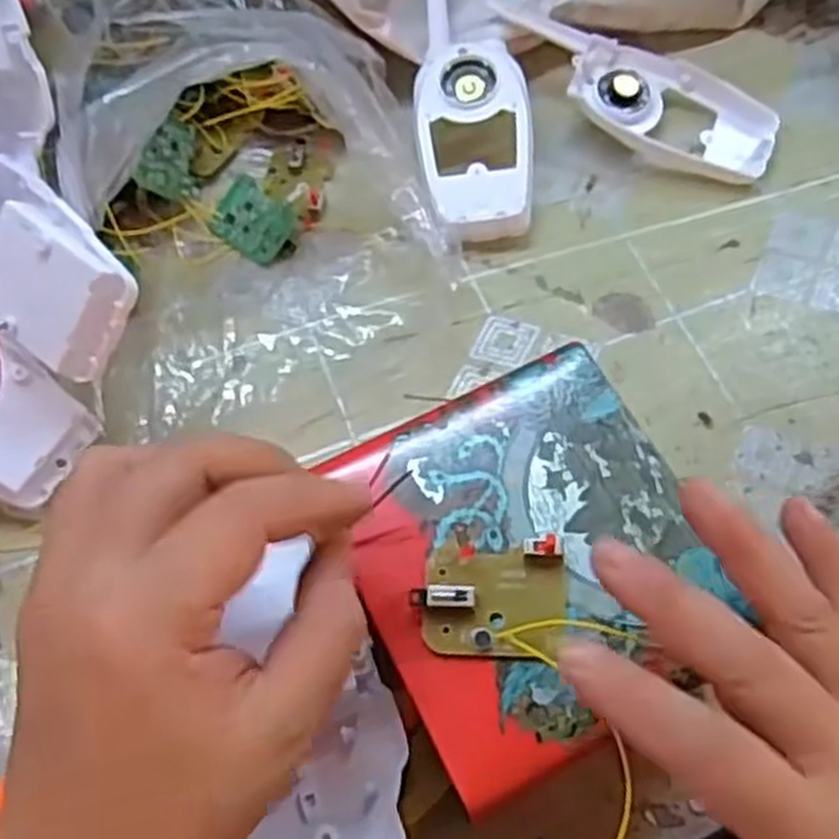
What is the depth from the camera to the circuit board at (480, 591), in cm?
26.2
